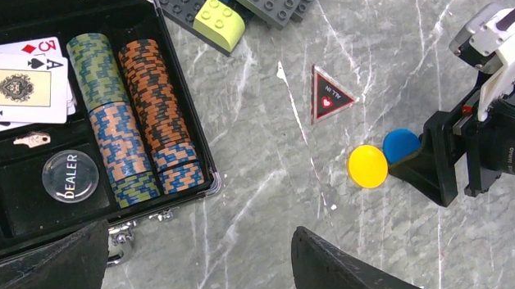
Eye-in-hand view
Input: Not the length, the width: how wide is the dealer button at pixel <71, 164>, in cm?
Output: 5.1 centimeters
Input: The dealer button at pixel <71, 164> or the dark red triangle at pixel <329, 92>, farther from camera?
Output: the dark red triangle
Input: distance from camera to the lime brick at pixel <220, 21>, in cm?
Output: 36.0 centimeters
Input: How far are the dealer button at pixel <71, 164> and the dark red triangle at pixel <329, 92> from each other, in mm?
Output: 290 millimeters
